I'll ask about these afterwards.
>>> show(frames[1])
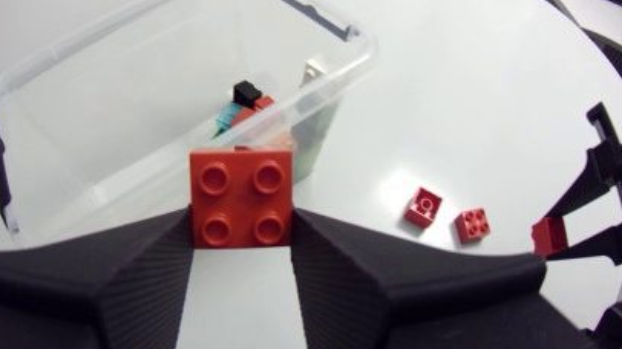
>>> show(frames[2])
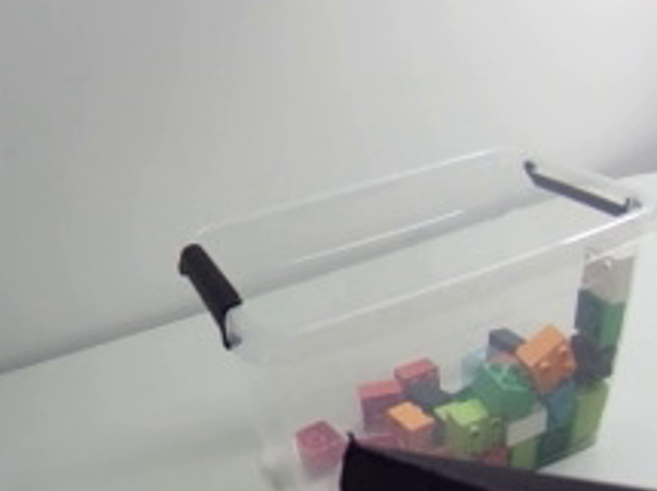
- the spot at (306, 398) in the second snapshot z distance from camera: 348mm.
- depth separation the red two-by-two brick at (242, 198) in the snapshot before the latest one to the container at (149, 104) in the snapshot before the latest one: 224mm.
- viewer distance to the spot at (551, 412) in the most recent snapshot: 441mm.
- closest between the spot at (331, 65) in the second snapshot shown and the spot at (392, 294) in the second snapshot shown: The spot at (392, 294) in the second snapshot shown.
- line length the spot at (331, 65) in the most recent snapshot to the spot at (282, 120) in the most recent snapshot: 86mm.
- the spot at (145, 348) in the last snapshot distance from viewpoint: 701mm.
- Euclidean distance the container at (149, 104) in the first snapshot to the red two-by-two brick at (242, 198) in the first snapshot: 279mm.
